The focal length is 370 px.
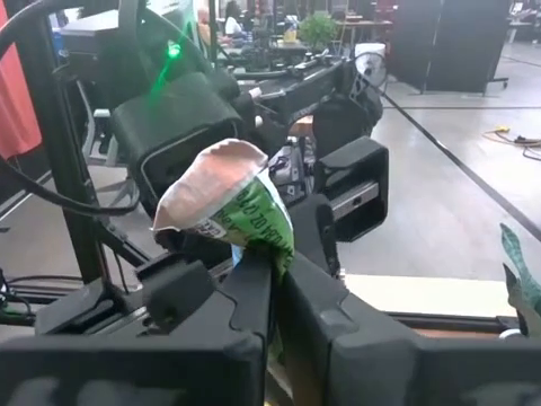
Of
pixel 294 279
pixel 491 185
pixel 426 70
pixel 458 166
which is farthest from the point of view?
pixel 426 70

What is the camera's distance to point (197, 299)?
152 millimetres

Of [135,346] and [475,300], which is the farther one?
[475,300]

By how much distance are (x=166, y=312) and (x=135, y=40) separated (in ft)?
0.430

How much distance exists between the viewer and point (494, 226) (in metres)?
2.618

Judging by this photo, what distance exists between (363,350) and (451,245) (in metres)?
2.634

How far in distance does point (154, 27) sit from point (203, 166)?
0.423 ft

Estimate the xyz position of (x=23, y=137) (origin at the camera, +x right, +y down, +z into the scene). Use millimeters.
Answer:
(-2136, -570, 2937)

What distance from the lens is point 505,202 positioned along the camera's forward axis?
2.886 meters

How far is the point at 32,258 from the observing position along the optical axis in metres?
2.330

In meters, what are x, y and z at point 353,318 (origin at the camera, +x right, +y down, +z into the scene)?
(0.014, 0.020, 0.064)

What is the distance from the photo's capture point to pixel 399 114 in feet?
15.982

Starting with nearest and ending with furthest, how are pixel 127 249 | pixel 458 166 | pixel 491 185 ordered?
pixel 127 249, pixel 491 185, pixel 458 166

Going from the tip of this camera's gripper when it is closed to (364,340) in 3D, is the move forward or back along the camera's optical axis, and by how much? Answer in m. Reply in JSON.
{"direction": "back", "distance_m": 0.052}

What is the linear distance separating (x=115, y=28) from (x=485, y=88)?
245.44 inches

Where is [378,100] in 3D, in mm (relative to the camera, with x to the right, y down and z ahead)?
(133, -128, 467)

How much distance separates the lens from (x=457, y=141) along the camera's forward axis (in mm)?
3983

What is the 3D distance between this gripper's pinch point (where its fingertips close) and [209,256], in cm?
7.3

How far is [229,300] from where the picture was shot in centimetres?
6.9

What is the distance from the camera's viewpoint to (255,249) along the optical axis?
9.7cm

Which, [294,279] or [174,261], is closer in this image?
[294,279]

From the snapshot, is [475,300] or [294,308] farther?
[475,300]

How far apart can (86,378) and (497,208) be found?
3262 millimetres

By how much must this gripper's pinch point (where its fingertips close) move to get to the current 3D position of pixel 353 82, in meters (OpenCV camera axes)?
(0.093, -0.156, 0.314)

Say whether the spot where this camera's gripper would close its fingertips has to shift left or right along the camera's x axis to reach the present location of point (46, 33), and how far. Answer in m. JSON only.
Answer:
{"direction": "left", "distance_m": 0.292}

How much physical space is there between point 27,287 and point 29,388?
0.858 meters

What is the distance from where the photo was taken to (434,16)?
494.0cm
